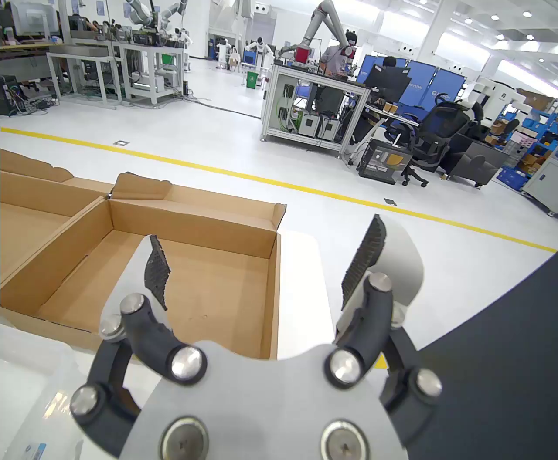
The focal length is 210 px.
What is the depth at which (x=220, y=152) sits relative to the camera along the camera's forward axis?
2364 millimetres

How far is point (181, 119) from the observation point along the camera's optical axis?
116.72 inches

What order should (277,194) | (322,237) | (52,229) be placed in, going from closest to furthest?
1. (52,229)
2. (322,237)
3. (277,194)

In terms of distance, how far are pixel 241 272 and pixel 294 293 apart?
0.328 ft

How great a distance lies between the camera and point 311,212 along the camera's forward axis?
1811 millimetres

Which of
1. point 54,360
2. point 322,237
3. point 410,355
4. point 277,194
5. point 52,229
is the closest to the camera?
point 410,355

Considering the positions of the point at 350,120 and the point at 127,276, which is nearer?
the point at 127,276

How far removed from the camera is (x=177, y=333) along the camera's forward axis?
278 mm

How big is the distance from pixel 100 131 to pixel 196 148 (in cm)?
106.1

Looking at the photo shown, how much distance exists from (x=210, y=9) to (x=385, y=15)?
15.086 feet

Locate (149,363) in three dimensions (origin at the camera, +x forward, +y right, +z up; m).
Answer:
(0.062, -0.036, -0.042)

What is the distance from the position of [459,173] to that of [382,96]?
2.045 m

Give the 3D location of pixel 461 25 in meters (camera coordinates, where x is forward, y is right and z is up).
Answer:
(4.484, 4.843, 4.996)

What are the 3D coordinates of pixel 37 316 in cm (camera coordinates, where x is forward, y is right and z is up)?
(26.0, -30.7, -12.2)

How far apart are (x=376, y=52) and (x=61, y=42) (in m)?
6.644

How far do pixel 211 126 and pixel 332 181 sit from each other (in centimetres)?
186.9

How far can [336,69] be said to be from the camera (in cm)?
285.5

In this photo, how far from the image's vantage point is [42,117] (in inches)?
90.88

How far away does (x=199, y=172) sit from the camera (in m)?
1.969

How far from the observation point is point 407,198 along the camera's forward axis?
2.435 m

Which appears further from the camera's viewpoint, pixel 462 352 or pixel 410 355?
pixel 462 352

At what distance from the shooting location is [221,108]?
3.741 m

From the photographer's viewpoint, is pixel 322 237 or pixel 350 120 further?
pixel 350 120
